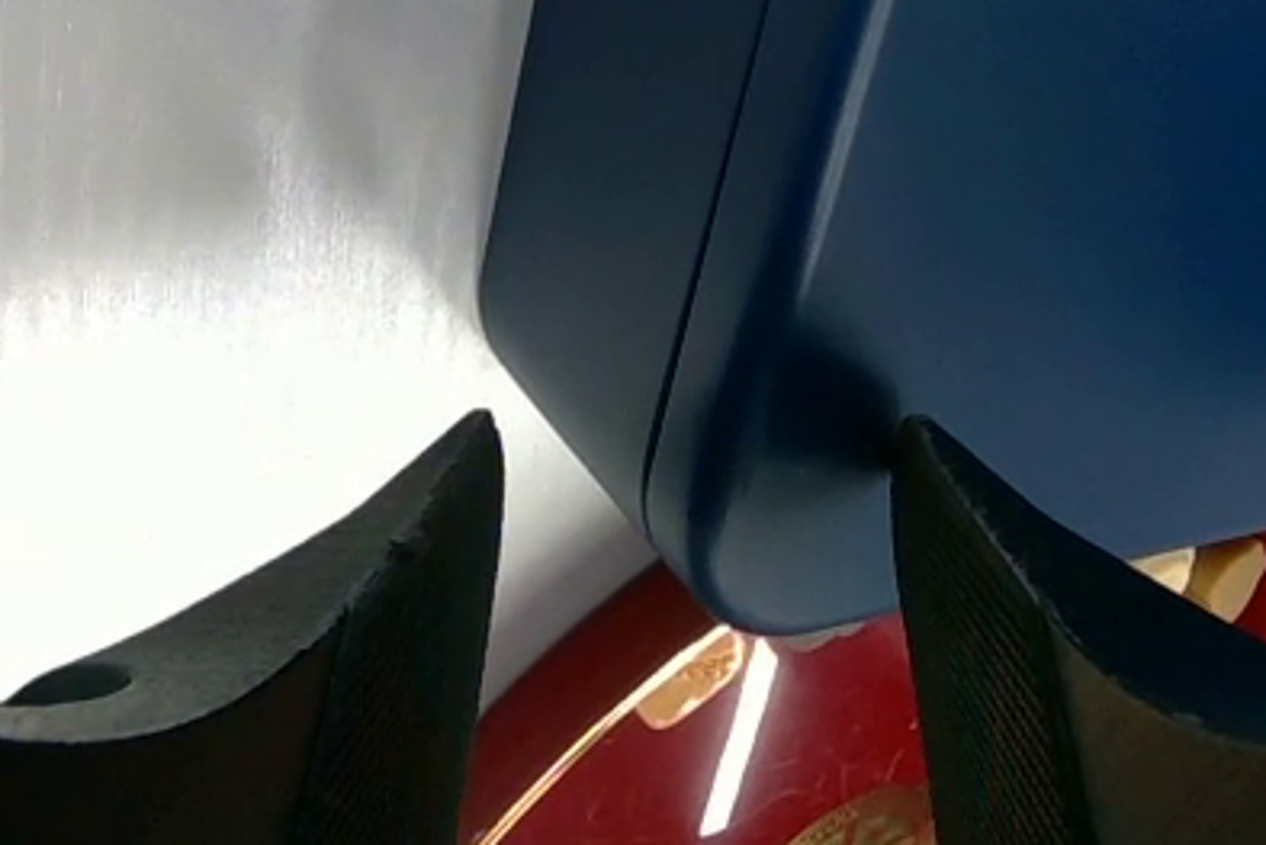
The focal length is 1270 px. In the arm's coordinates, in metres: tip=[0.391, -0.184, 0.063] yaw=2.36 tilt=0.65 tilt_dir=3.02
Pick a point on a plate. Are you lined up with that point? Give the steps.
Plate: pixel (624, 808)
Going straight down, the gripper lands at: (691, 450)
Error right in the image ~ 0.014 m (measured parallel to the ground, though from here the point appears left of the landing spot)
Error up in the image ~ -0.125 m
Image right, in the arm's axes = (cos(yaw), sin(yaw)) = (cos(2.36), sin(2.36)) = (-0.710, 0.704)
Image up, in the arm's axes = (-sin(yaw), cos(yaw)) = (-0.704, -0.710)
Move = error right * image right + error up * image up = 0.014 * (-0.710, 0.704) + (-0.125) * (-0.704, -0.710) = (0.078, 0.099) m
Target = tip + move = (0.391, -0.184) + (0.078, 0.099) = (0.469, -0.085) m
Length of the move = sqrt(0.078**2 + 0.099**2) = 0.126 m
Lined up (within 0.02 m)? 0.126 >= 0.02, so no
